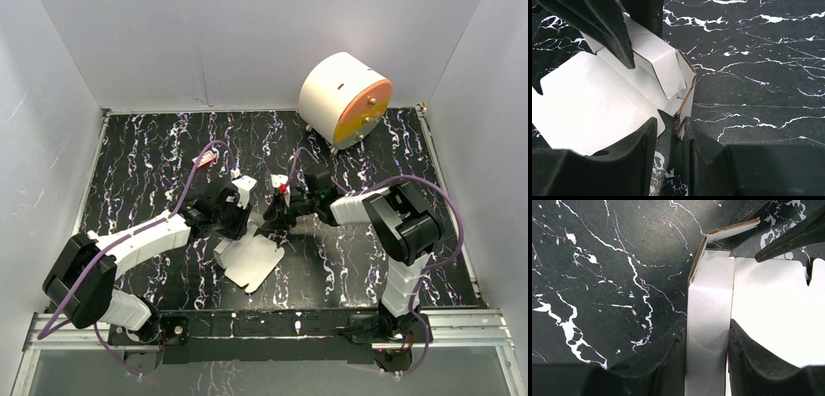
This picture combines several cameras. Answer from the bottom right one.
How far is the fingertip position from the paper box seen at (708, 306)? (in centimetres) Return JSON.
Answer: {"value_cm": 2.9}
